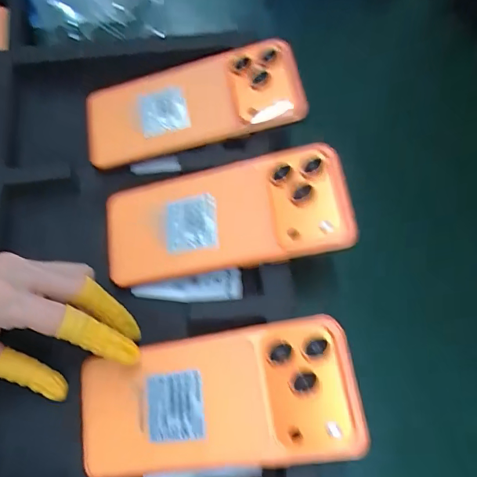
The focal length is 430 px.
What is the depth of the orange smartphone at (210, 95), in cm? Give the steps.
Edges: (87, 133), (300, 77)
Real size across the line of sight: about 17.0 cm
Size in the image = sqrt((300 - 87)^2 + (133 - 77)^2) = 220 px
Depth = focal length * real size / size in the image = 430 * 17.0 / 220 = 33.2 cm
